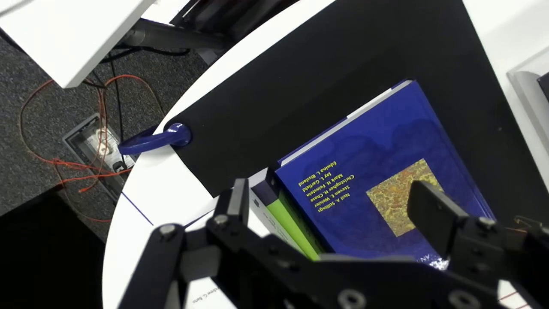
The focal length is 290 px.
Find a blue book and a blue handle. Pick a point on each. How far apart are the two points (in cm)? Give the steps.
Blue book: at (373, 142), depth ≈ 32.9 cm
Blue handle: at (150, 142), depth ≈ 35.3 cm
Offset across the image ≈ 26.0 cm
Depth offset = 35.3 - 32.9 = 2.4 cm
Straight-line distance = √(offset across the image² + depth offset²) = √(26.0² + 2.4²) = 26.1 cm
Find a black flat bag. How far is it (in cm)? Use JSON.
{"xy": [300, 86], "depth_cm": 35.1}
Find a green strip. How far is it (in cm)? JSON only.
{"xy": [295, 231], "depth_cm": 36.4}
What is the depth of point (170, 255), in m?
0.094
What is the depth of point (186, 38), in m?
0.567
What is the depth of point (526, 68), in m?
0.317
